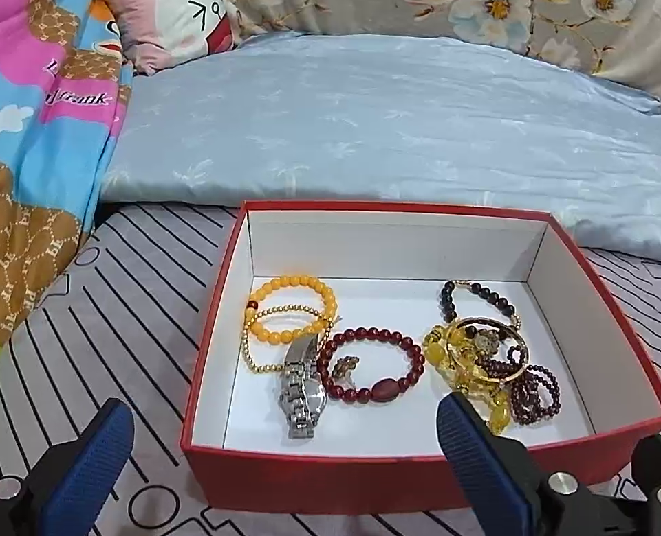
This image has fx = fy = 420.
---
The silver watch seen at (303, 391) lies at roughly 223 mm from the camera.
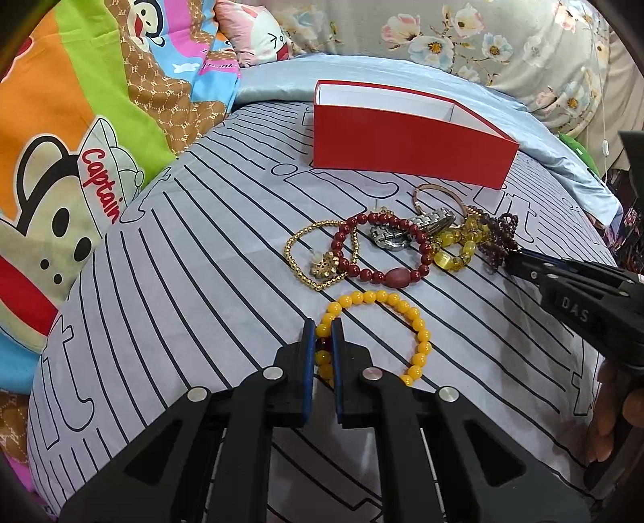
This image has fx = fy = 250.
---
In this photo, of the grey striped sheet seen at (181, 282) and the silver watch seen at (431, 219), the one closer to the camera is the grey striped sheet.
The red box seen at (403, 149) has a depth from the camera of 212 mm.
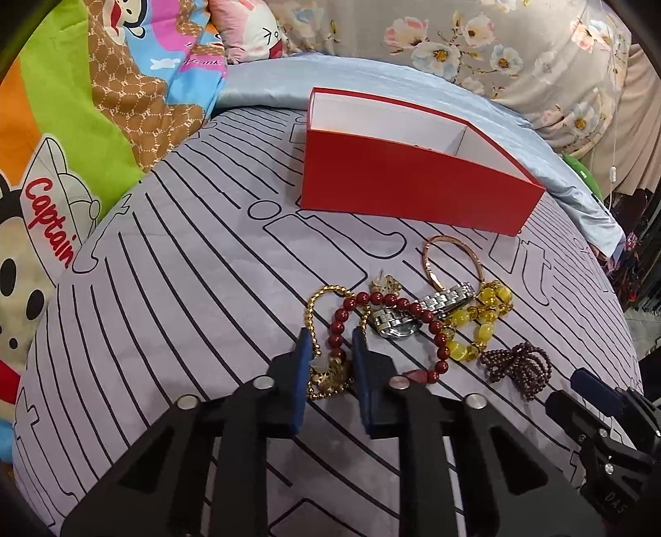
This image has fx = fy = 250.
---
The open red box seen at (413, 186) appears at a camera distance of 179 mm.
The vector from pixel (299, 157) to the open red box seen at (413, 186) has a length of 133 mm.
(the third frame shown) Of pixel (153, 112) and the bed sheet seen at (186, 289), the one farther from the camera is pixel (153, 112).
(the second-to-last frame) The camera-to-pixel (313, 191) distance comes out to 207 mm.
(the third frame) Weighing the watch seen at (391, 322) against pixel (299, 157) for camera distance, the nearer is the watch seen at (391, 322).
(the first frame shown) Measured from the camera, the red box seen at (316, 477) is 146 mm away.
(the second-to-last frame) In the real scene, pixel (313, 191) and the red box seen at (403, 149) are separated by 98 mm, point to point.
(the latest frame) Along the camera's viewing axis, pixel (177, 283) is 137 mm out.
